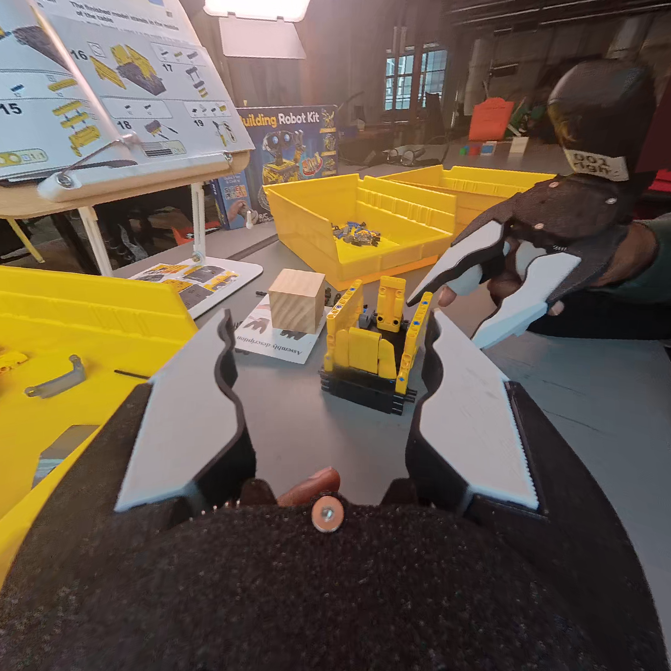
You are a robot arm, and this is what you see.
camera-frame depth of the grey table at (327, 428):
22.8 centimeters
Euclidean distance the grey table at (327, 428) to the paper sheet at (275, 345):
11.6 centimeters
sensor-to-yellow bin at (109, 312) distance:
24.5 centimeters
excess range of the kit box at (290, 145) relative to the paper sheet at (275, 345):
34.0 centimeters
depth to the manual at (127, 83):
29.8 centimeters
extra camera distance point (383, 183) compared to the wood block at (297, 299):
24.5 centimeters
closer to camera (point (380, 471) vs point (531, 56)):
point (380, 471)
